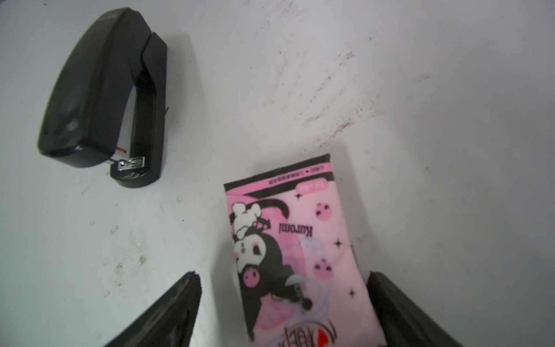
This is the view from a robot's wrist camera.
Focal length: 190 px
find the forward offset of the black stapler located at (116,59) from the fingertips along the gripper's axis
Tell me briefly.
Roughly 5.6 cm.

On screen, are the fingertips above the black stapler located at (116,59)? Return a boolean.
False.

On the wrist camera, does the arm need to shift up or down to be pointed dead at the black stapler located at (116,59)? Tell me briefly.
Go up.

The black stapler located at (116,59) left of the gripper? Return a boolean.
true

